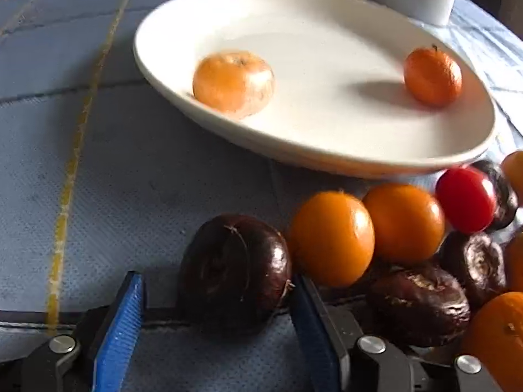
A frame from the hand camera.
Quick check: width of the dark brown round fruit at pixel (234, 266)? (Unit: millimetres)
Around 39 mm.
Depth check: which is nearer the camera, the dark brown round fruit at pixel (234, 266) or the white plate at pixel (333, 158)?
The dark brown round fruit.
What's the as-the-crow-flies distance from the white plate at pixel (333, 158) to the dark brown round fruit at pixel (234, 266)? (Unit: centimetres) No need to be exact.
Around 6 cm.
